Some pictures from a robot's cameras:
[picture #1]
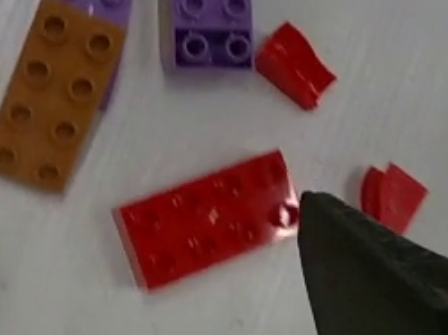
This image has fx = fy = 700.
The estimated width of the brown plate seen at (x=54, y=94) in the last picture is 30 millimetres.
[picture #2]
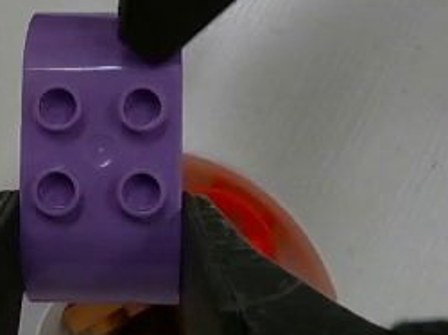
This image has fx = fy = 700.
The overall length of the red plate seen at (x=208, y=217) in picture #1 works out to 65 millimetres.
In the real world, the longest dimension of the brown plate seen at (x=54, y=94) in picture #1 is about 62 millimetres.
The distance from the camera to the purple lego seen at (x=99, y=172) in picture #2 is 137 millimetres.
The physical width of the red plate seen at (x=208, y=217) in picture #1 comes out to 30 millimetres.
